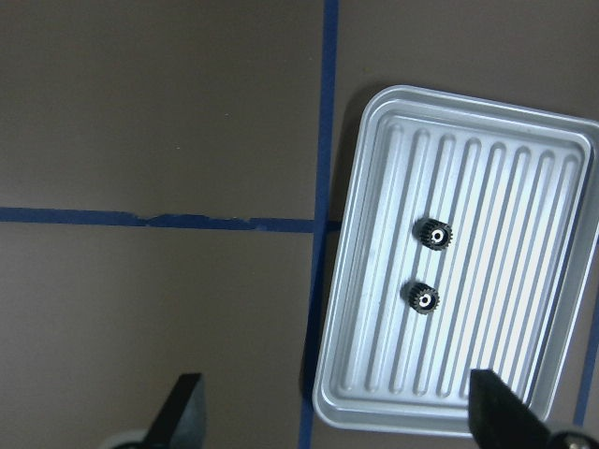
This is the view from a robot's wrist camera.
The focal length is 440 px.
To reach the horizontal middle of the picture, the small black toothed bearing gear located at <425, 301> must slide left.
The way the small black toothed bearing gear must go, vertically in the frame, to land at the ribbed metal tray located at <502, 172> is up.
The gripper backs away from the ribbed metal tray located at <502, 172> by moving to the left.
